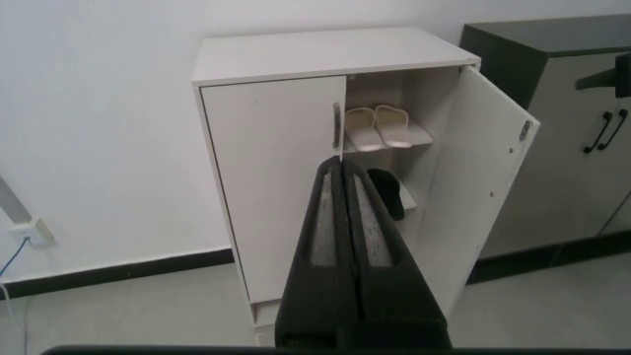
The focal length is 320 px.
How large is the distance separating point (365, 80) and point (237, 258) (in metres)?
0.62

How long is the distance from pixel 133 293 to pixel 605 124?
1.59m

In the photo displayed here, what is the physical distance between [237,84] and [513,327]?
1.20 m

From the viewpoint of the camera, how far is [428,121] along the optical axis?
2.829 feet

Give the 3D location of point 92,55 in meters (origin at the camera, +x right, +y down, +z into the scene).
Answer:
(-0.537, -0.307, 0.777)

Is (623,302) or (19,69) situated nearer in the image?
(19,69)

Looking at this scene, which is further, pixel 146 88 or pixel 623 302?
pixel 623 302

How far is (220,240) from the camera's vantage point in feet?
3.97

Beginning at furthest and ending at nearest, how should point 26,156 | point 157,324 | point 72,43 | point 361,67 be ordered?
1. point 157,324
2. point 26,156
3. point 72,43
4. point 361,67

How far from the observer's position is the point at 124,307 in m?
1.14

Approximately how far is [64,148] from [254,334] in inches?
31.74

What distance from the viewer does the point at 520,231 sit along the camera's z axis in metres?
1.07

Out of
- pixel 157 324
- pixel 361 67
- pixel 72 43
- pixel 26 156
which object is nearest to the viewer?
pixel 361 67

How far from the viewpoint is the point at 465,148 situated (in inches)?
28.69

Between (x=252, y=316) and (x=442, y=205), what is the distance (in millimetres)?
678

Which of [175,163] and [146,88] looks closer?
[146,88]

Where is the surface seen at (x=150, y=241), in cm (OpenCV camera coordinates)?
(-57.9, 21.1, 114.4)

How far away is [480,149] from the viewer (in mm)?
681

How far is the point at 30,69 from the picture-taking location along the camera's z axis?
76.8 cm

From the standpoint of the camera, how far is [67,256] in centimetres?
110.9

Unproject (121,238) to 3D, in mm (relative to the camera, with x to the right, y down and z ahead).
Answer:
(-661, 194, 1109)

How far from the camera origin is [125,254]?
3.792 feet

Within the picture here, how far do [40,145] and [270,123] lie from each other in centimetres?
69.9
